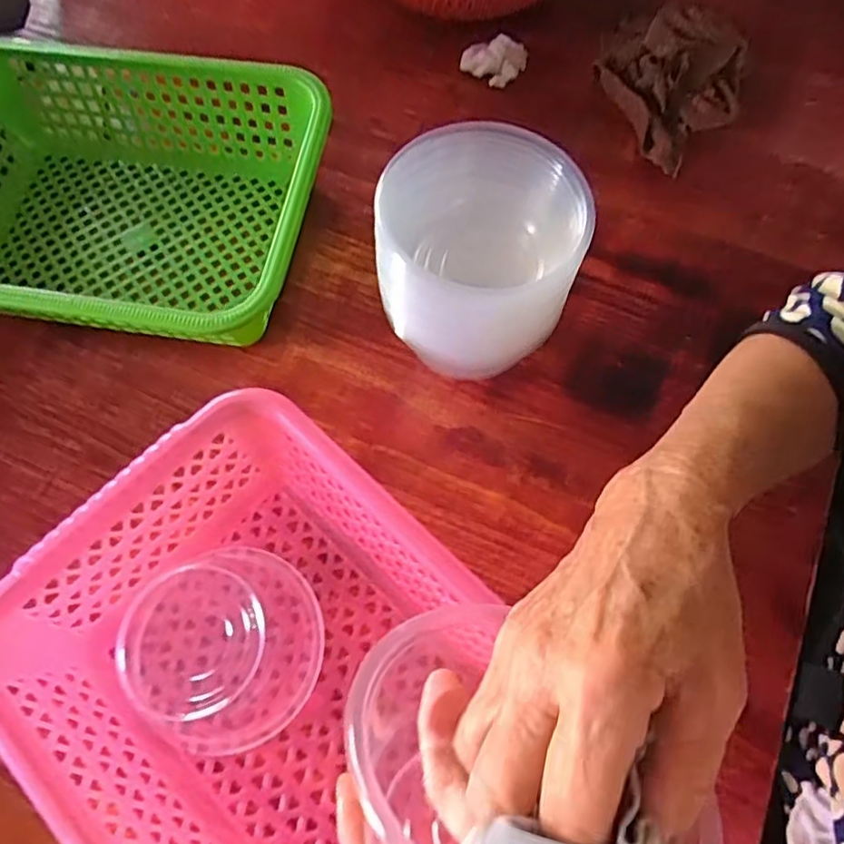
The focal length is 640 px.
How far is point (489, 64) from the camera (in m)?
0.54
